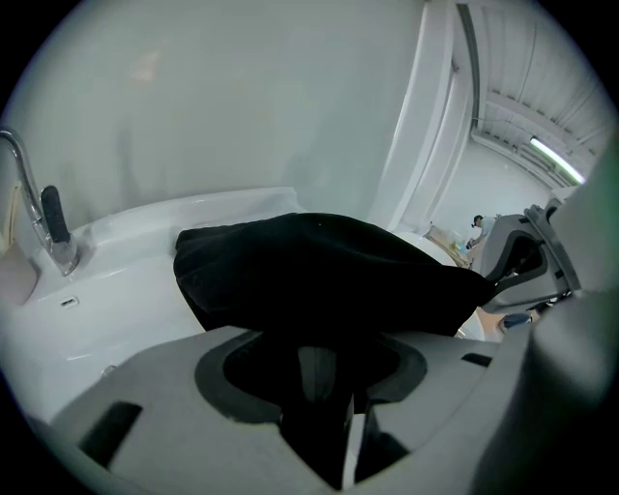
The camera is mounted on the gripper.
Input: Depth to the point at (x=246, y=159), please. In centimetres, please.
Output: Measured from the camera, the point at (x=246, y=159) is 34.9 cm away.
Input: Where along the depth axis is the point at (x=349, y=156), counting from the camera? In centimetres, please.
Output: Along the camera's viewing axis, the point at (x=349, y=156) is 56.2 cm out.
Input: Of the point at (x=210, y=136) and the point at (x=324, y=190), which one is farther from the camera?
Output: Comparing the point at (x=210, y=136) and the point at (x=324, y=190), the more distant object is the point at (x=324, y=190).
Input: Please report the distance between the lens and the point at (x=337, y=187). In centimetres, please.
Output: The point at (x=337, y=187) lies at roughly 62.7 cm from the camera.
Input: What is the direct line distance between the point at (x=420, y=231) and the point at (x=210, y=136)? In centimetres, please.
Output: The 3D distance between the point at (x=420, y=231) and the point at (x=210, y=136) comes to 213.4 cm.
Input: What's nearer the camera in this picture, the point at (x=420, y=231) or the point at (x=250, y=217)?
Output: Comparing the point at (x=420, y=231) with the point at (x=250, y=217), the nearer to the camera is the point at (x=250, y=217).
